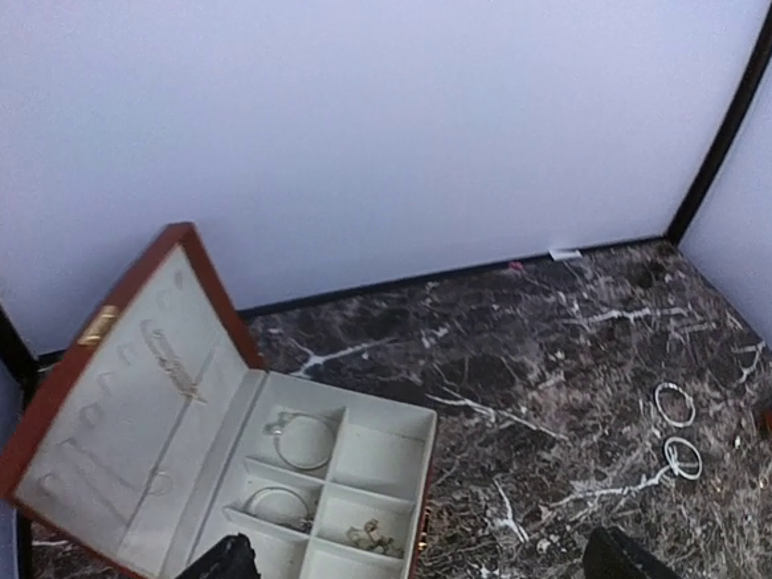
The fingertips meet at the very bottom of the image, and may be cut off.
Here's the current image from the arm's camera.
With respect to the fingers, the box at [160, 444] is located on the left.
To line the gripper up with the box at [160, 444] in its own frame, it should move 19.0 cm left and 11.7 cm down.
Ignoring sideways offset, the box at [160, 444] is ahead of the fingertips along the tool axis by 16.8 cm.
